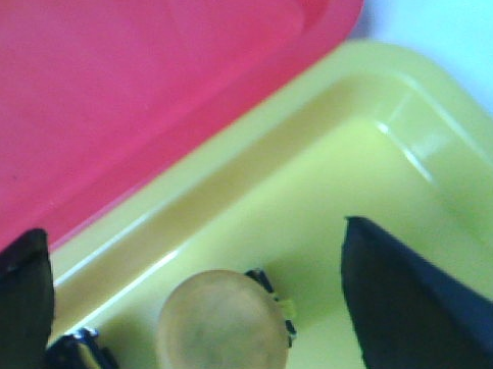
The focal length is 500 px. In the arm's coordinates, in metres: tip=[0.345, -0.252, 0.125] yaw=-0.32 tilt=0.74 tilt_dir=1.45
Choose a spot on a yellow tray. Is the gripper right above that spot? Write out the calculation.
Yellow tray: pixel (399, 148)
Spot straight below the gripper: (227, 275)
Gap right in the picture ≈ 0.070 m
Gap up in the picture ≈ 0.057 m
Picture right, in the arm's axes = (cos(yaw), sin(yaw)) = (cos(-0.32), sin(-0.32)) = (0.949, -0.315)
Picture up, in the arm's axes = (-sin(yaw), cos(yaw)) = (0.315, 0.949)
Move = gap right × picture right + gap up × picture up = 0.070 × (0.949, -0.315) + 0.057 × (0.315, 0.949) = (0.084, 0.032) m
Goal = tip + move = (0.345, -0.252) + (0.084, 0.032) = (0.429, -0.220) m
Length of the move = √(0.084² + 0.032²) = 0.090 m
Lined up (within 0.02 m)? 0.090 ≥ 0.02, so no
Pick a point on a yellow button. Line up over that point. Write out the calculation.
Yellow button: pixel (220, 325)
Spot straight below the gripper: (227, 275)
Gap right in the picture ≈ -0.002 m
Gap up in the picture ≈ -0.014 m
Picture right, in the arm's axes = (cos(yaw), sin(yaw)) = (cos(-0.32), sin(-0.32)) = (0.949, -0.315)
Picture up, in the arm's axes = (-sin(yaw), cos(yaw)) = (0.315, 0.949)
Move = gap right × picture right + gap up × picture up = -0.002 × (0.949, -0.315) + (-0.014) × (0.315, 0.949) = (-0.006, -0.013) m
Goal = tip + move = (0.345, -0.252) + (-0.006, -0.013) = (0.339, -0.265) m
Length of the move = √((-0.006)² + (-0.013)²) = 0.014 m
Lined up before moving (within 0.02 m)? 0.014 < 0.02, so yes
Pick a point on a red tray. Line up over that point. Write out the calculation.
Red tray: pixel (74, 45)
Spot straight below the gripper: (227, 275)
Gap right in the picture ≈ -0.086 m
Gap up in the picture ≈ 0.126 m
Picture right, in the arm's axes = (cos(yaw), sin(yaw)) = (cos(-0.32), sin(-0.32)) = (0.949, -0.315)
Picture up, in the arm's axes = (-sin(yaw), cos(yaw)) = (0.315, 0.949)
Move = gap right × picture right + gap up × picture up = -0.086 × (0.949, -0.315) + 0.126 × (0.315, 0.949) = (-0.042, 0.147) m
Goal = tip + move = (0.345, -0.252) + (-0.042, 0.147) = (0.303, -0.105) m
Length of the move = √((-0.042)² + 0.147²) = 0.153 m
Lined up before moving (within 0.02 m)? 0.153 ≥ 0.02, so no
